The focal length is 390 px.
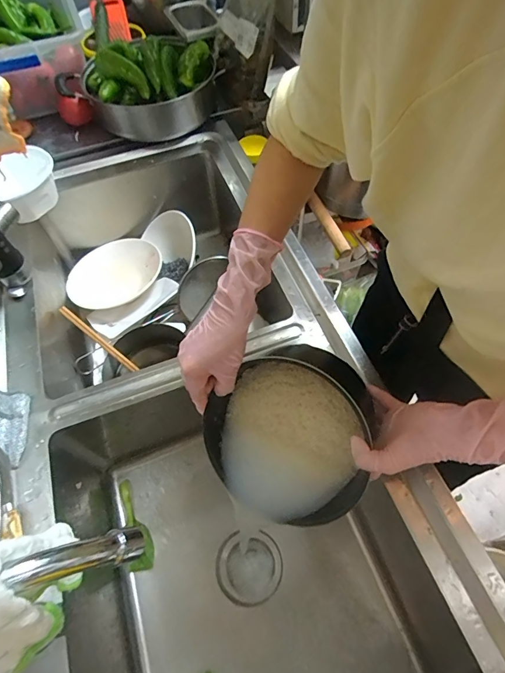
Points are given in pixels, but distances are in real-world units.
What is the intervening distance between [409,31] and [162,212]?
85.2cm

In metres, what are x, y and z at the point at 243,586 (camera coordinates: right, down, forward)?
(-0.016, 0.421, 0.666)

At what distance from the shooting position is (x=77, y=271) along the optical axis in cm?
93.2

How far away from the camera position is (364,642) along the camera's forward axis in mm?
620

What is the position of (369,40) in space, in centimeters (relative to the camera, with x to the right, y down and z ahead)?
(7.2, -18.3, 23.9)

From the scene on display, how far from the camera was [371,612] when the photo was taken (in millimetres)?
642

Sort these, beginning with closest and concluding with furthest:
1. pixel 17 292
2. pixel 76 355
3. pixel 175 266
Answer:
pixel 17 292 < pixel 76 355 < pixel 175 266

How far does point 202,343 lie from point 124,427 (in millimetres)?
312

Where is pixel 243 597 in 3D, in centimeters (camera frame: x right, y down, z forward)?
(-1.4, 43.3, 65.7)

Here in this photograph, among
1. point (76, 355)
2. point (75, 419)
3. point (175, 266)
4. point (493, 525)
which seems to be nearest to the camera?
point (75, 419)

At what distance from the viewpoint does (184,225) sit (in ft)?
3.117

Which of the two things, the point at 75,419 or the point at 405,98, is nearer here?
the point at 405,98

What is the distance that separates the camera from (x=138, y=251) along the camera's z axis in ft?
3.208

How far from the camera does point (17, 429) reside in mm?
548

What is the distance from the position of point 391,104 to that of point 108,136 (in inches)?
31.81

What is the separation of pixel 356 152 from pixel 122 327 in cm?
69.0

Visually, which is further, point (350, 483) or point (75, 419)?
point (75, 419)

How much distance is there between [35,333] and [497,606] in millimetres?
757

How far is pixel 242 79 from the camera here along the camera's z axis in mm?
918

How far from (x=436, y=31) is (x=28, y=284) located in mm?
705

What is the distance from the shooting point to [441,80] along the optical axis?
23.0 centimetres

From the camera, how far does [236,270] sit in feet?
1.352

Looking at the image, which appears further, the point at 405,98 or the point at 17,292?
the point at 17,292
